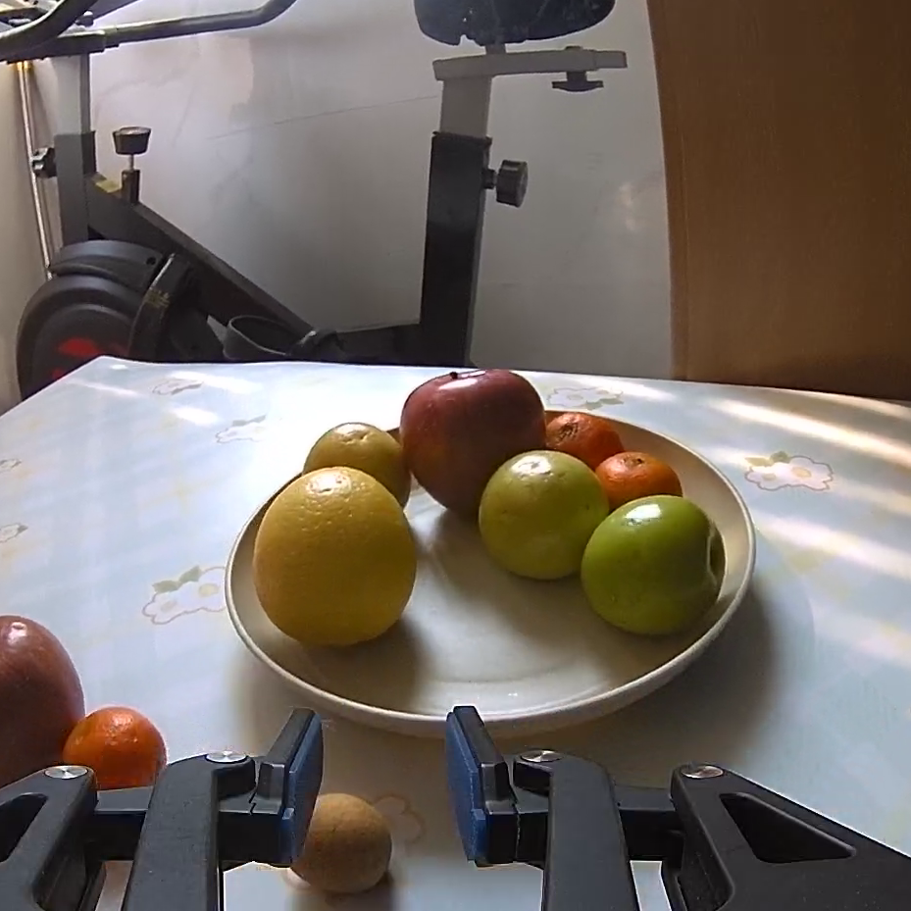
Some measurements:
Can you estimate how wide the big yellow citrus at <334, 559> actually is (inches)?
2.2 inches
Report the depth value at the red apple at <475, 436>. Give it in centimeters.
28.1 centimeters
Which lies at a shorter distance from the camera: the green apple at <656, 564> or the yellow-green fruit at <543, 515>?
The green apple
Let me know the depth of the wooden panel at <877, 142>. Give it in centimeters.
30.8 centimeters
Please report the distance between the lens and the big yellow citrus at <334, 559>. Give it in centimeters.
23.7 centimeters
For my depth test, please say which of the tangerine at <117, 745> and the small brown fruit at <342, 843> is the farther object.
The tangerine
